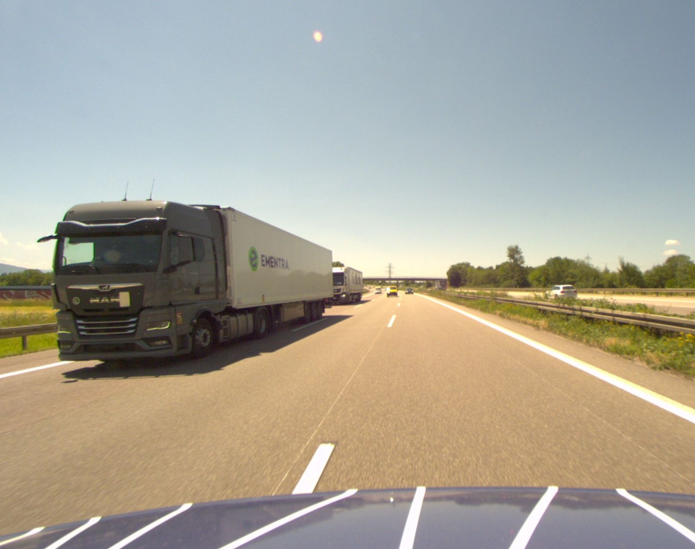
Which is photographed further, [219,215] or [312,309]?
[312,309]

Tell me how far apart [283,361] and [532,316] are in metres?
10.7

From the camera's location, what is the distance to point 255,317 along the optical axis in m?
13.4

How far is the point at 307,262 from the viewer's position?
19191 millimetres

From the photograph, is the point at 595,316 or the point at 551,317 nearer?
the point at 595,316

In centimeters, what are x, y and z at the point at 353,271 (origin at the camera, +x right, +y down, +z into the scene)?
(100, -35, 4482)

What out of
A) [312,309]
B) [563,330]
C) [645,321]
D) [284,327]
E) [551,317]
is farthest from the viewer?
[312,309]

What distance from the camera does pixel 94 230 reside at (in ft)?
31.3

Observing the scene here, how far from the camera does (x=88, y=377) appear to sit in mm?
9506

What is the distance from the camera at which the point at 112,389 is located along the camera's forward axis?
8.06m

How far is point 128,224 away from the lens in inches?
376

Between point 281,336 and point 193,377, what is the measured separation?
648 cm

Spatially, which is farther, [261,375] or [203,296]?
[203,296]

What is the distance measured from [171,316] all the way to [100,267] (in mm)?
2789

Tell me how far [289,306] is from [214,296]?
602 cm

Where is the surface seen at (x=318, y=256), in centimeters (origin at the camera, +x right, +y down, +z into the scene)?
(-132, -95, 2147)

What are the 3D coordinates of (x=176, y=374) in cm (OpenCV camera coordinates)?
(-352, 215, 906)

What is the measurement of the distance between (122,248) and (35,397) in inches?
128

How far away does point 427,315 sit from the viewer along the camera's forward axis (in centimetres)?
2134

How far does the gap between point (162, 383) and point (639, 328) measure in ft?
34.0

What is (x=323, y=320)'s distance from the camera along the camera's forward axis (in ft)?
71.1

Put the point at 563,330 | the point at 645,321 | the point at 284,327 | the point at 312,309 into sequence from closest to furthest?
the point at 645,321
the point at 563,330
the point at 284,327
the point at 312,309

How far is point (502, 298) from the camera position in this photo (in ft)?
72.1
